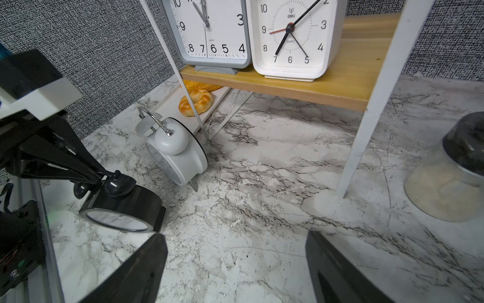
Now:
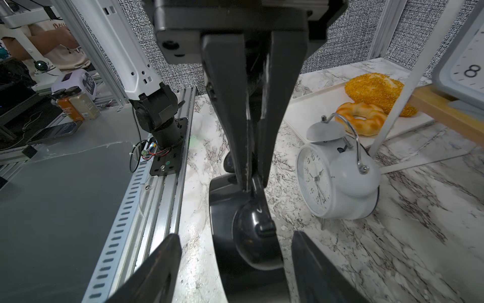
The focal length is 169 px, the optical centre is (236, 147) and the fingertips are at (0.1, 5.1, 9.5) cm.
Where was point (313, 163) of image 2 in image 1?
[156, 151]
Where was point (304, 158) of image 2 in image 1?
[153, 152]
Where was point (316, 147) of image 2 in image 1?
[146, 138]
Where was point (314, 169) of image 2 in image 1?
[160, 154]
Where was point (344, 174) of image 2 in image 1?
[163, 143]
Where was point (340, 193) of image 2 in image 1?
[172, 156]
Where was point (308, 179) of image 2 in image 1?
[164, 165]
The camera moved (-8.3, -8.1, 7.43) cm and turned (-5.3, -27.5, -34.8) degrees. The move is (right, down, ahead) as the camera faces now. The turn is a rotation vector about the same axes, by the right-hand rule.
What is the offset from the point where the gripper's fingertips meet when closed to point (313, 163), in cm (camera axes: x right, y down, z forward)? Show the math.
Match in image 1: (156, 151)
Lens distortion: small
Corrected for the turn = (156, 151) rotated by (5.3, 27.5, 34.8) degrees = (253, 117)
Shift in x = 253 - 313 = -60 px
Pixels from centre = 253 - 236 = 17 px
Depth = (focal length * move right - pixels from centre * move ahead) / shift = (169 * (-8.3) - 17 * 7.43) / (-60) = (-1402.7 - 126.31) / (-60) = -1529.01 / (-60) = 25.5 cm
Right of the camera ~ 11.8 cm
Down from the camera ~ 2.3 cm
From the fingertips = (right, down, depth) - fingertips = (11.8, 2.3, 25.5) - (0.1, 5.1, 9.5) = (11.7, -2.8, 16.0) cm
Would closing now pinch that exact spot? no
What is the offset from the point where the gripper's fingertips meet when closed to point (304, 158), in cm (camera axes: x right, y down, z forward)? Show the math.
Match in image 1: (153, 152)
Lens distortion: small
Corrected for the turn = (153, 152) rotated by (5.3, 27.5, 34.8) degrees = (250, 116)
Shift in x = 250 - 304 = -54 px
Pixels from centre = 250 - 236 = 14 px
Depth = (focal length * move right - pixels from centre * move ahead) / shift = (169 * (-8.3) - 14 * 7.43) / (-54) = (-1402.7 - 104.02) / (-54) = -1506.72 / (-54) = 27.9 cm
Right of the camera ~ 11.3 cm
Down from the camera ~ 1.7 cm
From the fingertips = (right, down, depth) - fingertips = (11.3, 1.7, 27.9) - (0.1, 5.1, 9.5) = (11.2, -3.4, 18.4) cm
Would closing now pinch that exact spot? no
